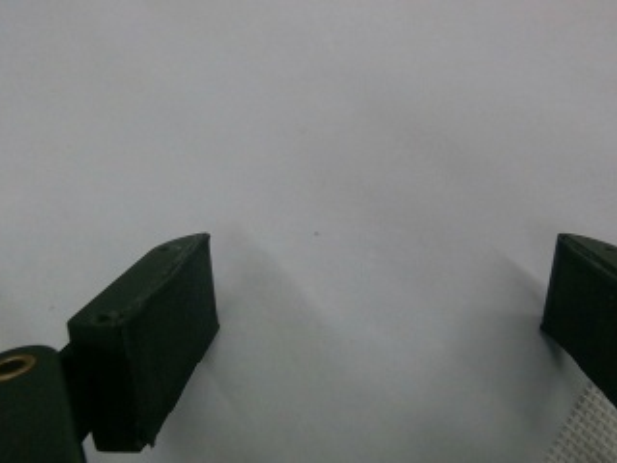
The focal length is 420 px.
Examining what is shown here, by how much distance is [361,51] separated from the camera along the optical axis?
0.476 ft

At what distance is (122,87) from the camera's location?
0.473ft

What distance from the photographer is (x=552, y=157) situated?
0.119 m

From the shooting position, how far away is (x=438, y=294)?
0.102 meters

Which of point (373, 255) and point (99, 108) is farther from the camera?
point (99, 108)

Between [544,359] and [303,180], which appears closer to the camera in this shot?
[544,359]

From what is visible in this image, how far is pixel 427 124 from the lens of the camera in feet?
0.419

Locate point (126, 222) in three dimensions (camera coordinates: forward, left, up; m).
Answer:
(0.119, 0.049, 0.002)

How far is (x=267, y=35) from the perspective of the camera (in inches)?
5.98

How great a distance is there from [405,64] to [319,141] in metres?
0.044

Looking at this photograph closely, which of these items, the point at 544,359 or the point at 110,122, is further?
the point at 110,122

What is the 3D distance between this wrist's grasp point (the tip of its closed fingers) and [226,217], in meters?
0.043

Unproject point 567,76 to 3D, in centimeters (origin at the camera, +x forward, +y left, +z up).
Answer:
(13.4, -8.8, 5.3)

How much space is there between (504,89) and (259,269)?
0.098 meters

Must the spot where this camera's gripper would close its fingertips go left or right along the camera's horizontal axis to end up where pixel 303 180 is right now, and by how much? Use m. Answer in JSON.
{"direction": "left", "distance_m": 0.020}

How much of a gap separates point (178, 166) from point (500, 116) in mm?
100

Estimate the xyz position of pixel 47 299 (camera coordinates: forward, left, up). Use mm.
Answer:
(110, 64, -17)

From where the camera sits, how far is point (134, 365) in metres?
0.063

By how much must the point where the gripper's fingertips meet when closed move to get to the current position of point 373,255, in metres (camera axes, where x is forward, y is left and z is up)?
(-0.003, 0.002, 0.000)

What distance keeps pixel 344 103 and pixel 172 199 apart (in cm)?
6.0

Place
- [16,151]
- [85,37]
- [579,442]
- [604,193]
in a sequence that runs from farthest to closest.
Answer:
[85,37] > [16,151] > [604,193] > [579,442]

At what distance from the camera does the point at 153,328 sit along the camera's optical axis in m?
0.068

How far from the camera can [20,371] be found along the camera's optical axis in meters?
0.062

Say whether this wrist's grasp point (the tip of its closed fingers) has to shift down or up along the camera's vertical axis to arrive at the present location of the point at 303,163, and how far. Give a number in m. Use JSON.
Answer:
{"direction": "up", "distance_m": 0.027}

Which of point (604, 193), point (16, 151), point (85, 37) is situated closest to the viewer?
point (604, 193)

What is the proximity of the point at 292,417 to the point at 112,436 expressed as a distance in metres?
0.038

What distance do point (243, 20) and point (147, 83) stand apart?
0.043 m
